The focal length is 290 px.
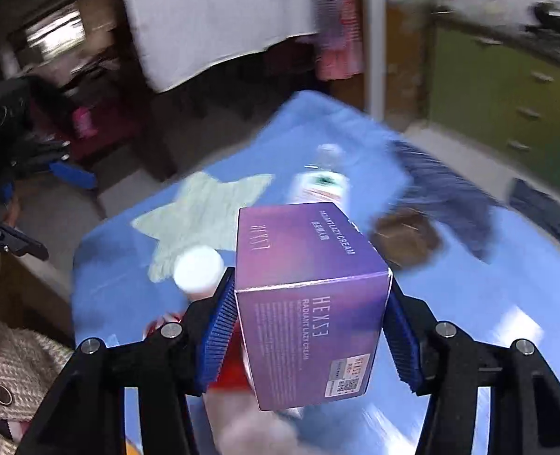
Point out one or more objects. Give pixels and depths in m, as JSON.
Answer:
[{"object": "purple cream box", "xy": [307, 308], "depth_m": 0.098}]

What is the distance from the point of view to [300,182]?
321mm

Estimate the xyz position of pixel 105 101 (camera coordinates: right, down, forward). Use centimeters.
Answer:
(-123.8, -83.5, 158.0)

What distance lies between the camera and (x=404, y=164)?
378 mm

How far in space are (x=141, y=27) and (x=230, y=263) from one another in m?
0.843

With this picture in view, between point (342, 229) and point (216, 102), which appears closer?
point (342, 229)

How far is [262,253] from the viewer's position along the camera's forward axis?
11.3 centimetres

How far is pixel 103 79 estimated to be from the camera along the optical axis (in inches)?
59.30

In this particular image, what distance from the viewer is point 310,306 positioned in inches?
3.83

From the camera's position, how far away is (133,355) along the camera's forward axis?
7.5 cm

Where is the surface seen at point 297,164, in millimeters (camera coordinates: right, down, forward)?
(27, -97, 435)

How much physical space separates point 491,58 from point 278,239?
1607 mm

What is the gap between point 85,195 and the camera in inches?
71.62

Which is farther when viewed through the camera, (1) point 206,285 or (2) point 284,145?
(2) point 284,145

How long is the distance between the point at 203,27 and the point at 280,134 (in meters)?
0.682

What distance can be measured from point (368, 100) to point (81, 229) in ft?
6.194

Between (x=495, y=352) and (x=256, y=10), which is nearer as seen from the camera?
(x=495, y=352)

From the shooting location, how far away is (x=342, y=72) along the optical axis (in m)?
1.177
